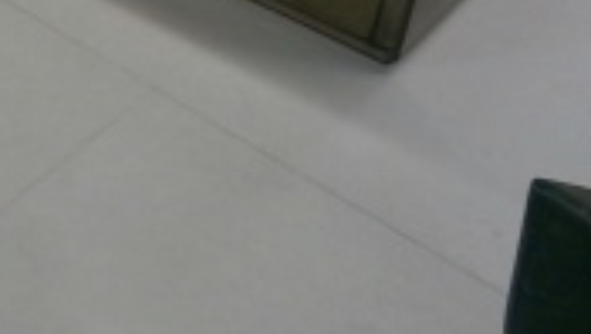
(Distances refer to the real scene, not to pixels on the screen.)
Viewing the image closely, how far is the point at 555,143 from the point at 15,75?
0.465ft

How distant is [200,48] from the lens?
0.689 feet

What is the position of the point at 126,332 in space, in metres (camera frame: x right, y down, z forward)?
(-0.035, 0.035, 0.150)

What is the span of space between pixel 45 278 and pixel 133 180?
0.111 ft

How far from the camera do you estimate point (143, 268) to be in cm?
16.1

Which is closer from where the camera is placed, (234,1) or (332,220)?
(332,220)

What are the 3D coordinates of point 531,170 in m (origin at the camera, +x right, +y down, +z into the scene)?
(0.055, 0.001, 0.193)

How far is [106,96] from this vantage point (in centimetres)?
19.3

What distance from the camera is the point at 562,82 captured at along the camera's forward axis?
8.49 inches

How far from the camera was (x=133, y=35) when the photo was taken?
211 mm

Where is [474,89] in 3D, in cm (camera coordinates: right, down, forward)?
(4.5, -2.1, 21.0)

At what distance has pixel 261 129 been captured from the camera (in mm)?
192

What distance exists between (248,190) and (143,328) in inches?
1.75

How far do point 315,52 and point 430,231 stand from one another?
64 mm

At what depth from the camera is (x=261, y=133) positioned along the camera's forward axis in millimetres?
191

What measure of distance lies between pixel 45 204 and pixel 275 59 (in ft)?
0.256

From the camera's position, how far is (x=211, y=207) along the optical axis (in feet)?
0.570

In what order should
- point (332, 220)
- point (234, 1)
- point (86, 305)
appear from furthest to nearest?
point (234, 1) → point (332, 220) → point (86, 305)

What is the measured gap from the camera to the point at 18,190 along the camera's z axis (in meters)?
0.170

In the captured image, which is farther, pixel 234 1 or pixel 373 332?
pixel 234 1

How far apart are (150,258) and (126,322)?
0.67 inches

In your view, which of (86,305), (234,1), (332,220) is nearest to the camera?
(86,305)

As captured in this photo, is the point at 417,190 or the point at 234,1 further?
the point at 234,1
